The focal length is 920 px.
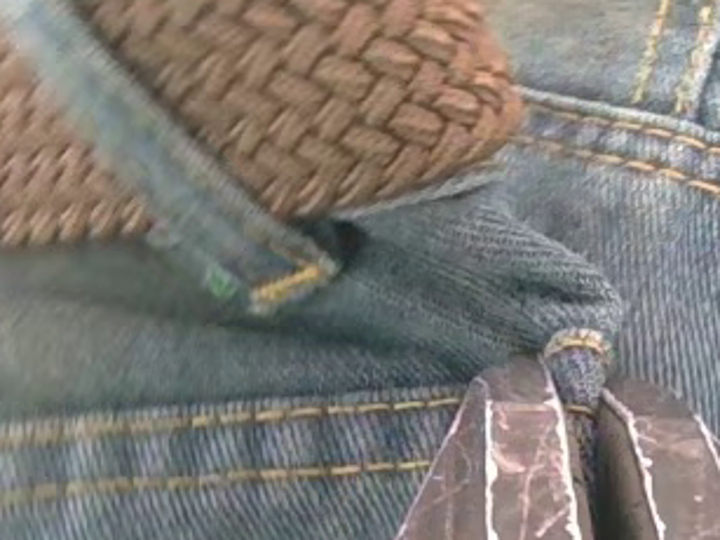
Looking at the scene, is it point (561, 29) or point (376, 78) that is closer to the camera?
point (376, 78)

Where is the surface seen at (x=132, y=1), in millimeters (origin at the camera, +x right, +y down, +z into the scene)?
(-24, -29, 104)

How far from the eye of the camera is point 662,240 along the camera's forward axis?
110 mm

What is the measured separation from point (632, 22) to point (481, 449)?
75 mm

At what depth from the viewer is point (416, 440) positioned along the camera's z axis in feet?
0.34

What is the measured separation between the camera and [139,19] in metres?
0.10

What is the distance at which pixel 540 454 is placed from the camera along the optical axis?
7.1 cm

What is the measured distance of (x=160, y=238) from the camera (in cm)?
11.5

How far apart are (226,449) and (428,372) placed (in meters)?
0.03

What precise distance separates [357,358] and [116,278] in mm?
34

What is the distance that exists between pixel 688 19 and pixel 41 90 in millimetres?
82

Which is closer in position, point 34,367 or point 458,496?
point 458,496

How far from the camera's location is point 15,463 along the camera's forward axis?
0.12 m

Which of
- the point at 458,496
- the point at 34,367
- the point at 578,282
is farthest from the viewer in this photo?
the point at 34,367

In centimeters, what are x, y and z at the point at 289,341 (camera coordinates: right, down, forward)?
(-0.8, 0.9, 11.3)

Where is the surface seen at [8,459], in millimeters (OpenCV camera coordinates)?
(-41, 23, 118)

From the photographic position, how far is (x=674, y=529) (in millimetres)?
64

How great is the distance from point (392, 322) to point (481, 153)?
22 millimetres

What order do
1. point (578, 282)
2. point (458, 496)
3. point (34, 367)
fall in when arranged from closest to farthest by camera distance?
1. point (458, 496)
2. point (578, 282)
3. point (34, 367)

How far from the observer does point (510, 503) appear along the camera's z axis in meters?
0.07

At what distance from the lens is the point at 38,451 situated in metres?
0.12
